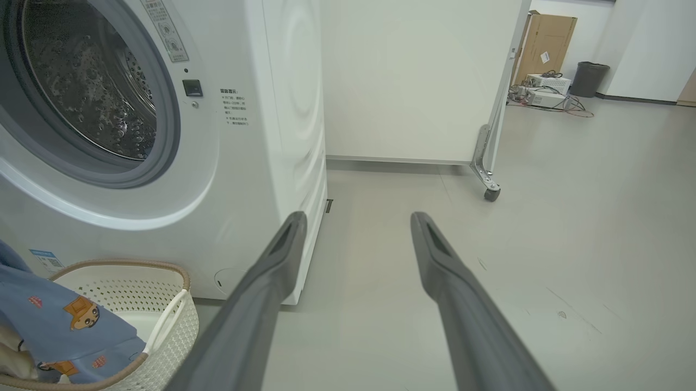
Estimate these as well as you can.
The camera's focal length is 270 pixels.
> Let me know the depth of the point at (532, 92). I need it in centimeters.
211.9 centimeters
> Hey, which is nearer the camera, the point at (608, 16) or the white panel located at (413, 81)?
the white panel located at (413, 81)
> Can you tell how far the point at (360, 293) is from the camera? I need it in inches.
24.6 inches
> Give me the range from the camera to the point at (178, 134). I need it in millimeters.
380 millimeters
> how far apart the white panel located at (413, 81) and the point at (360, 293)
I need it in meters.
0.698 meters
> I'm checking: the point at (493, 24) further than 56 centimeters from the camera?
yes
